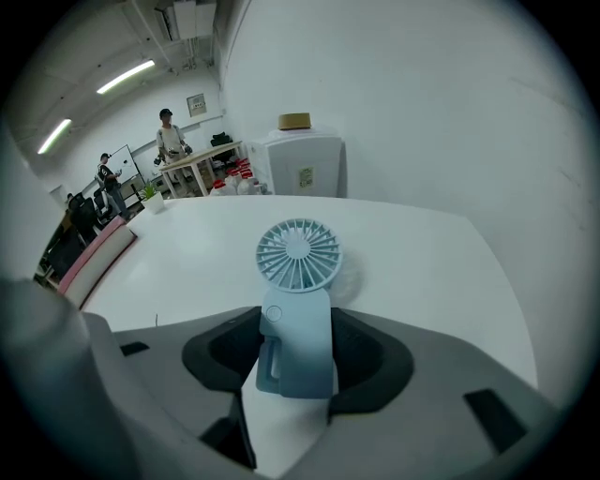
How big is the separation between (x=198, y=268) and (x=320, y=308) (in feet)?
0.70

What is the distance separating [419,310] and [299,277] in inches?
5.65

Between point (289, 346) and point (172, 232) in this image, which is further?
point (172, 232)

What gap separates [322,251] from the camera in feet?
0.37

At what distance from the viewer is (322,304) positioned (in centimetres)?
9.5

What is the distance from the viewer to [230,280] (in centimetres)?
18.2

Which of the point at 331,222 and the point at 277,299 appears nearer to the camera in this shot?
the point at 277,299

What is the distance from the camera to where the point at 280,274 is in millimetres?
106

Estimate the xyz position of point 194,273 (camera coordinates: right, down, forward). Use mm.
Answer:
(-170, 60, 196)

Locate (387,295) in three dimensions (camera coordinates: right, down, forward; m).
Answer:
(0.102, 0.069, 0.141)

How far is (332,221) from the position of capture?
26.2 centimetres

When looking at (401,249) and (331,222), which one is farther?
(331,222)

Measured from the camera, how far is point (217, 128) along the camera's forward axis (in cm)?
301.7

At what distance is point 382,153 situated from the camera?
367 millimetres

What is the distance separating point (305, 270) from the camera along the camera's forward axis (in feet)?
0.35

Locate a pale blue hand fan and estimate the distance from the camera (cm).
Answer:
(298, 258), 11.1 cm

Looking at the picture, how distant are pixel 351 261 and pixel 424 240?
0.15 meters

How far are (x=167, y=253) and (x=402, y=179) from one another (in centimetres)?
63.5
